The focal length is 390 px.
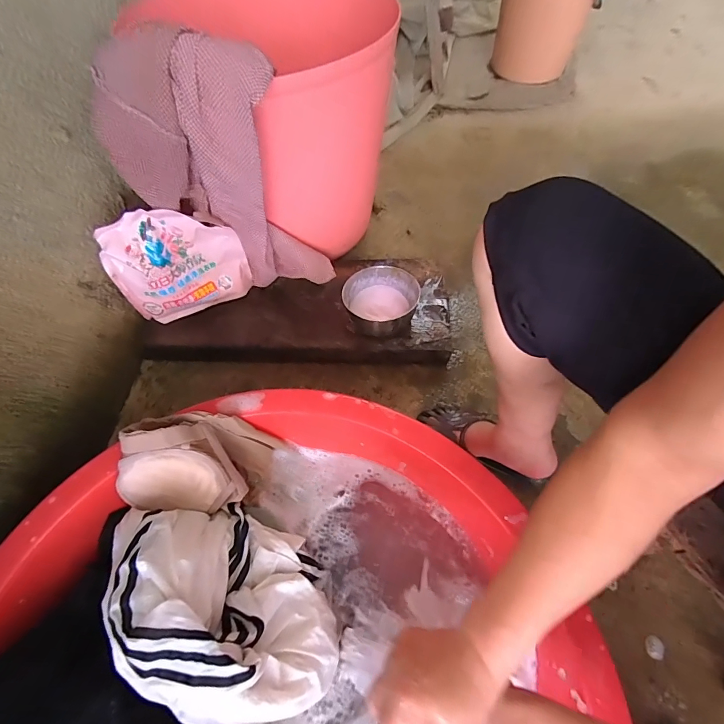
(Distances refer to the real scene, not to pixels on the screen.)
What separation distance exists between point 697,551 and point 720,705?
23.6 cm

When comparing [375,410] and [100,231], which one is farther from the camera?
[100,231]

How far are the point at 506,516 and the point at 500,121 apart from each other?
1.193m

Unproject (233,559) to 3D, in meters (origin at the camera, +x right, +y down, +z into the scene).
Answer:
(-0.153, 0.235, 0.453)

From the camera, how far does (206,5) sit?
2.468 ft

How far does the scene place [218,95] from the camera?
48.2 cm

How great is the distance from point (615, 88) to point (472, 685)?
165.1 cm

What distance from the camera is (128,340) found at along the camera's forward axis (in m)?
0.710

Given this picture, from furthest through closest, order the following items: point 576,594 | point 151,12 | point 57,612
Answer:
point 151,12 > point 57,612 > point 576,594

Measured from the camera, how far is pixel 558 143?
1.124m

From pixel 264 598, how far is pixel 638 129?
149.3 centimetres

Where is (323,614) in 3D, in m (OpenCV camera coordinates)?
(-0.048, 0.304, 0.458)

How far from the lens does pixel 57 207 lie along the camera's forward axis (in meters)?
0.558

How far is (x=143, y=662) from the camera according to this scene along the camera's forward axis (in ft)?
1.152

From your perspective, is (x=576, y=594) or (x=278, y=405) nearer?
(x=576, y=594)

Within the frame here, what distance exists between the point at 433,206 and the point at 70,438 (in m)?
0.936

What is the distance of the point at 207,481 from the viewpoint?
1.577ft

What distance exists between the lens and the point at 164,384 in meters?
0.729

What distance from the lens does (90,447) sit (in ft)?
2.089

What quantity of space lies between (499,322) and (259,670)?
427 millimetres

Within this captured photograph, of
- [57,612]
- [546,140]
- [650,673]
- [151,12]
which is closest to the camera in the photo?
[57,612]

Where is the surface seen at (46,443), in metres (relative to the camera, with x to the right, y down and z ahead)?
(-0.451, 0.117, 0.542)
